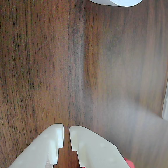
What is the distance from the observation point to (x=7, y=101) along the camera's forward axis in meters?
0.122

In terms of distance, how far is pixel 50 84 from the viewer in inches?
5.29

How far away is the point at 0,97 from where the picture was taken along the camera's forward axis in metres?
0.118

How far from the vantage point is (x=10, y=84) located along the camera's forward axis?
0.118 metres

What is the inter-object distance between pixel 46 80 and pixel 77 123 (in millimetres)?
97

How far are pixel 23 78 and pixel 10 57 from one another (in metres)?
0.030

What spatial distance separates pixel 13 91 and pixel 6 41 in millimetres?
63

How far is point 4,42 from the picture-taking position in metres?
0.107

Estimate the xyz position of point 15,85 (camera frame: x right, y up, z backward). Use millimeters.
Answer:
(-92, -3, -121)

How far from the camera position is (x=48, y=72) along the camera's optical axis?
0.130 meters

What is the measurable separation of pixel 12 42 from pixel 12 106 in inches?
3.32

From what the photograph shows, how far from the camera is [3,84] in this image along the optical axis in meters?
0.116

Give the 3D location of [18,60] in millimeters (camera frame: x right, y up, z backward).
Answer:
(-85, 31, -116)

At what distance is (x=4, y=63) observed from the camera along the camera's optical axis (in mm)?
112
